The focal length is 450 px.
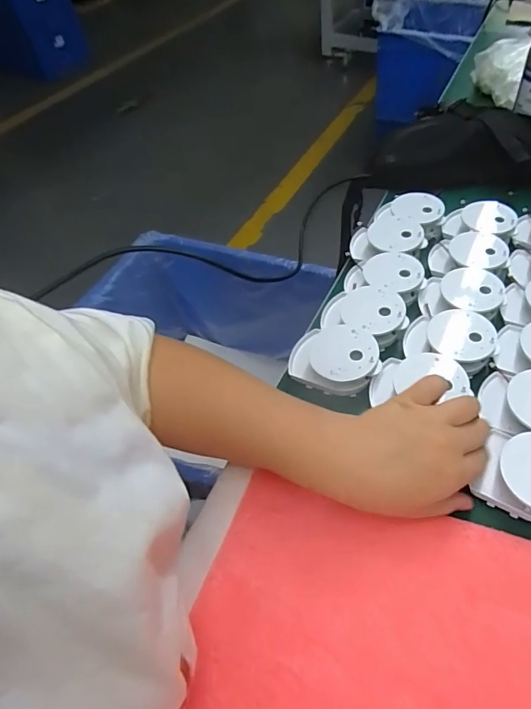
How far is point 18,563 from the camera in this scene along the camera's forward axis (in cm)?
19.0

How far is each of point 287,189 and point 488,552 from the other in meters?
1.736

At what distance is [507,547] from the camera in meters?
0.295

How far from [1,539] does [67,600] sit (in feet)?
0.118

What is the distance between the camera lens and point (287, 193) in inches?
71.46

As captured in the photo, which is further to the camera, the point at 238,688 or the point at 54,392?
the point at 238,688

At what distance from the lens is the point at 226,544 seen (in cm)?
33.8

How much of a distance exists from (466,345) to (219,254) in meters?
0.560

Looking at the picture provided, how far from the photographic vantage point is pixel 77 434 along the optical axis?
23.9 centimetres

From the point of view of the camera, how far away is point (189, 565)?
0.328 m

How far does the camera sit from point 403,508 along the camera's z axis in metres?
0.290

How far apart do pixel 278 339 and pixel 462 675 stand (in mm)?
677

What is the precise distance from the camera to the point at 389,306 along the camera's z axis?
427 mm

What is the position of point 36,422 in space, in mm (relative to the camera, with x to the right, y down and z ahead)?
(-98, 31, 222)

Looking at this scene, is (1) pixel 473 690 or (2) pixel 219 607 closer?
(1) pixel 473 690

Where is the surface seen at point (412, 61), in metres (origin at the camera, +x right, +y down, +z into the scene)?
(0.534, -1.031, 1.542)

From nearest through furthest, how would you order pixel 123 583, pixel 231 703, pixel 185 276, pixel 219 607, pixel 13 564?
1. pixel 13 564
2. pixel 123 583
3. pixel 231 703
4. pixel 219 607
5. pixel 185 276

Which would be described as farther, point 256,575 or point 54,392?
point 256,575

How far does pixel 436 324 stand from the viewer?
407 mm

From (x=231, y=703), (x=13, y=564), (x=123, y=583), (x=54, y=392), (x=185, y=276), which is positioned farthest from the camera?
(x=185, y=276)

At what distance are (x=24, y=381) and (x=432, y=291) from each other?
38.4cm

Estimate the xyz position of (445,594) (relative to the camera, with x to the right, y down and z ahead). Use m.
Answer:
(0.122, 0.160, 0.283)

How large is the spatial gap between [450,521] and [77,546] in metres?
0.243
